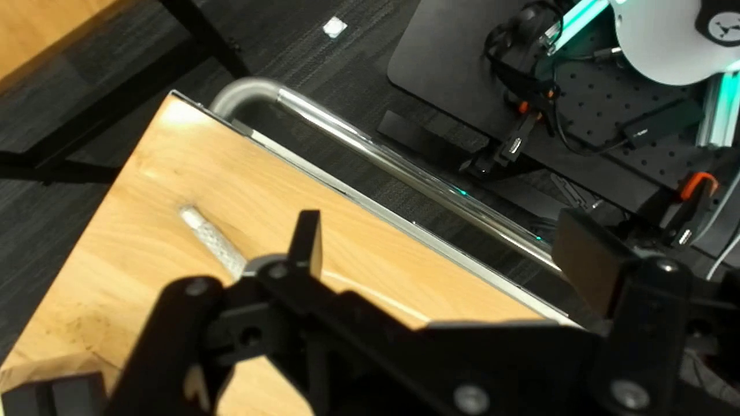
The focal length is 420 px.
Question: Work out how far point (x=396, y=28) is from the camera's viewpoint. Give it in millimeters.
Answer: 1250 mm

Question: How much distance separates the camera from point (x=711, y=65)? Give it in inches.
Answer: 17.5 in

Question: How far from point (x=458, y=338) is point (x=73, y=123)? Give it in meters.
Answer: 1.002 m

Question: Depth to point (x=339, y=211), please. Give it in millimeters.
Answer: 388 mm

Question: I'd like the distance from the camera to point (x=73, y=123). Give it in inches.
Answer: 33.6 in

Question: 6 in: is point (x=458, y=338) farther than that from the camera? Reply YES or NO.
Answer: NO

